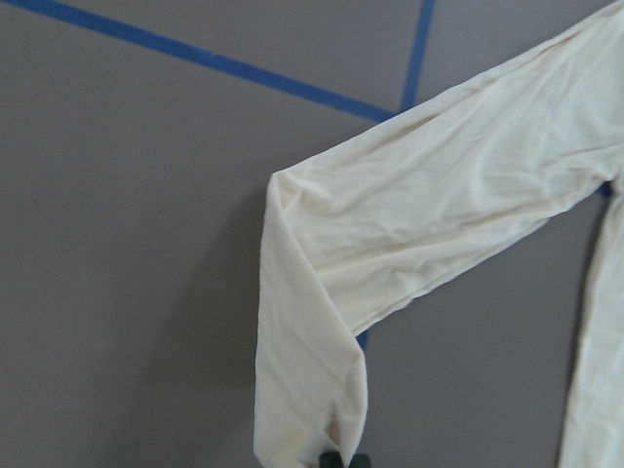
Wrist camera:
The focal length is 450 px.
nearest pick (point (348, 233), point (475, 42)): Point (348, 233).
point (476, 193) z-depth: 31.8cm.
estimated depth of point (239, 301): 26.7cm.
